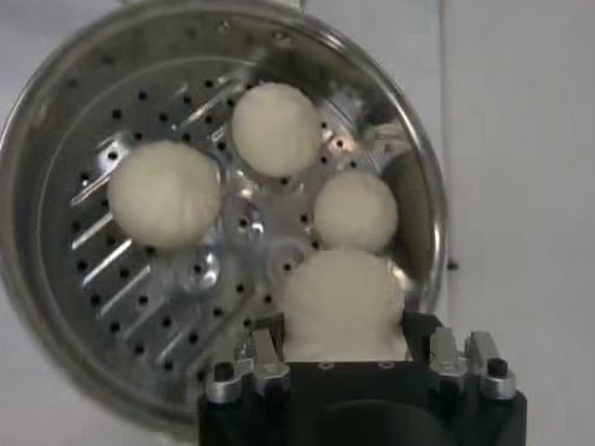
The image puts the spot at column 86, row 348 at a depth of 0.282 m.
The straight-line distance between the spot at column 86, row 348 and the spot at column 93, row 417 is 0.172 m.
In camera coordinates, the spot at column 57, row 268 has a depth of 0.286 m.
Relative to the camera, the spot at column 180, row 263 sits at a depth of 0.317 m.
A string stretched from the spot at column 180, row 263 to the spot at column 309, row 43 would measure 0.197 m.
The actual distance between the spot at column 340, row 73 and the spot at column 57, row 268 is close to 0.256 m.
